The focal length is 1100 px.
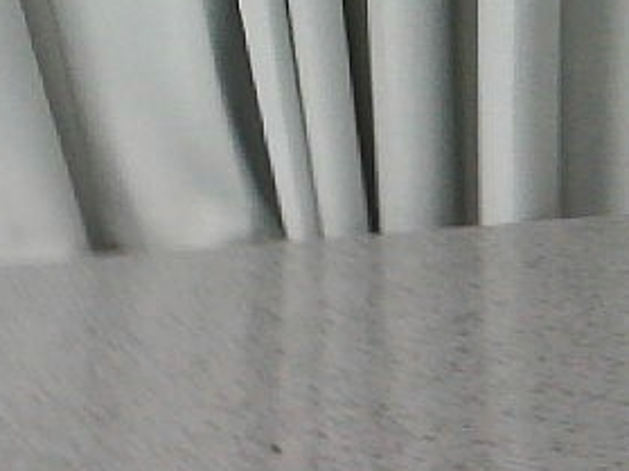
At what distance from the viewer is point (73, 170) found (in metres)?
0.629

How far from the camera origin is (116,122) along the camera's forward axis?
637mm

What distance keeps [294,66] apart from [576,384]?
26.7cm

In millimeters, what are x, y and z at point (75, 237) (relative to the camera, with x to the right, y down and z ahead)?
(-137, 1, 626)

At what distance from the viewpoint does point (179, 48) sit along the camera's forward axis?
0.619 m

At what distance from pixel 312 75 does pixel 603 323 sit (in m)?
0.223

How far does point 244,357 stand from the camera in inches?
18.14

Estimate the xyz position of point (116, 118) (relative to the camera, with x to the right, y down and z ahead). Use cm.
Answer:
(-11.5, -6.8, 63.6)

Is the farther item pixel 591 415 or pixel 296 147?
pixel 296 147

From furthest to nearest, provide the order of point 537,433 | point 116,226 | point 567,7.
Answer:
point 116,226 → point 567,7 → point 537,433

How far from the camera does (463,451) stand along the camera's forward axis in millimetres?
370

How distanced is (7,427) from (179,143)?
26.1 cm

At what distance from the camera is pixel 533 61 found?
0.607 metres

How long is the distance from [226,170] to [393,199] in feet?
0.320

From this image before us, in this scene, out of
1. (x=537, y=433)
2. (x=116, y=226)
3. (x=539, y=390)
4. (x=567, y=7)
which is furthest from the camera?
(x=116, y=226)

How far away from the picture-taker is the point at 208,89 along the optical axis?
625mm

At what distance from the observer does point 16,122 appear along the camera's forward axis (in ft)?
1.965

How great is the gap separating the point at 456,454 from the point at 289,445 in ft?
0.188

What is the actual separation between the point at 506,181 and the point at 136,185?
212 mm

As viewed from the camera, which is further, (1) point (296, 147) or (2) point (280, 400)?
(1) point (296, 147)

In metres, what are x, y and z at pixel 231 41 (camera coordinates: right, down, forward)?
(-0.046, -0.107, 0.615)

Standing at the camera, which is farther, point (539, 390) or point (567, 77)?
point (567, 77)

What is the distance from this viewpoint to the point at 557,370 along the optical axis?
426 mm
